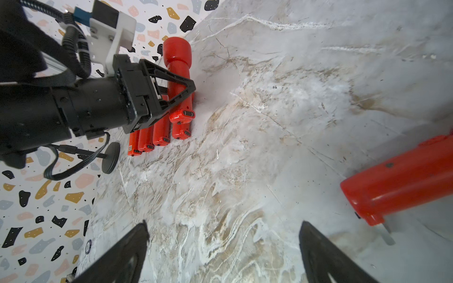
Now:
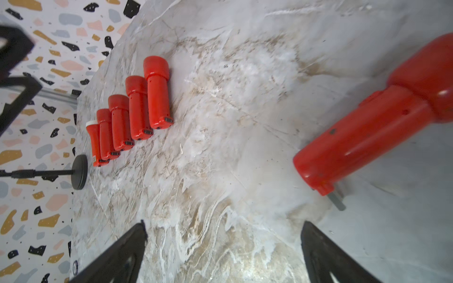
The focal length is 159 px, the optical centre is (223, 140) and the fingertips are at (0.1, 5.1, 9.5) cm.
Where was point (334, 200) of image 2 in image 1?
[382, 233]
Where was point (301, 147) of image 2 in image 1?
[347, 174]
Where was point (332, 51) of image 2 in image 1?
[389, 90]
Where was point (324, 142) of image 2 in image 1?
[379, 173]
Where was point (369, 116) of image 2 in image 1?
[433, 157]
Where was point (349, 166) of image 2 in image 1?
[403, 202]
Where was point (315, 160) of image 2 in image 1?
[367, 189]
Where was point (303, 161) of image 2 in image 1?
[354, 187]
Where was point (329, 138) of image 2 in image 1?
[385, 170]
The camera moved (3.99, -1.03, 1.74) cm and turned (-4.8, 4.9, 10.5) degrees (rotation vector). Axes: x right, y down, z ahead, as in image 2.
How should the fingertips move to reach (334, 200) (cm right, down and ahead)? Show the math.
In image 1: (382, 233)
Lens distortion: small
Without the rotation = (382, 233) rotated by (4.8, -4.9, -10.5) degrees = (363, 184)
Disparity in x = 363 − 334 = 29 px
Pixels from centre = 363 − 223 = 140 px
Depth = (focal length × move right − pixels from centre × move ahead) / disparity = (159 × 3.99 − 140 × 1.74) / 29 = (634.41 − 243.6) / 29 = 390.81 / 29 = 13.5 cm
Right of the camera ≈ 9.5 cm
Down from the camera ≈ 4.8 cm
From the fingertips = (right, down, depth) − fingertips = (9.5, 4.8, 13.5) − (0.1, 5.1, 9.5) = (9.4, -0.3, 4.0) cm
If I closed now, would that point be between the fingertips? no
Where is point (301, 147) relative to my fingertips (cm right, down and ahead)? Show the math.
In image 1: (347, 174)
Lens distortion: small
Without the rotation = (347, 174) rotated by (4.8, -4.9, -10.5) degrees = (328, 138)
Disparity in x = 328 − 301 = 27 px
Pixels from centre = 328 − 223 = 105 px
Depth = (focal length × move right − pixels from centre × move ahead) / disparity = (159 × 3.99 − 105 × 1.74) / 27 = (634.41 − 182.7) / 27 = 451.71 / 27 = 16.7 cm
Right of the camera = (x − centre x) × depth / focal length = (301 − 223) × 16.7 / 159 = 8.2 cm
Down from the camera = (y − centre y) × depth / focal length = (147 − 140) × 16.7 / 159 = 0.7 cm
From the fingertips = (right, down, depth) − fingertips = (8.2, 0.7, 16.7) − (0.1, 5.1, 9.5) = (8.1, -4.4, 7.2) cm
If I closed now, would that point be between the fingertips? no
